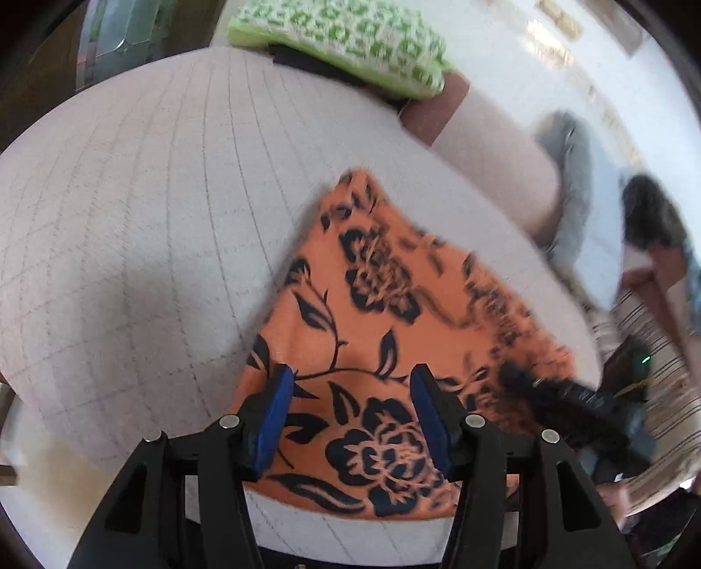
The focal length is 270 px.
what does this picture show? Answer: an orange cloth with a dark floral pattern lies on a pale quilted surface, with black gripper jaws with blue pads reaching in from the bottom.
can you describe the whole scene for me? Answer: a piece of orange fabric printed with dark flowers and leaves is spread on a light, quilted surface, with a green and white patterned cushion and other cushions behind it. a black gripper with blue pads is in the foreground, and a second black device comes in from the right, where a hand is partly visible. the background has a pale floor and the view is curved by a wide lens.
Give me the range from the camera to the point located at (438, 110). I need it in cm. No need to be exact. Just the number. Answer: 51
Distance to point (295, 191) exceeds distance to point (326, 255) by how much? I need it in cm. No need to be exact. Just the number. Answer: 4
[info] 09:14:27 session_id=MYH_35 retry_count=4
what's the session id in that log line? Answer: MYH_35
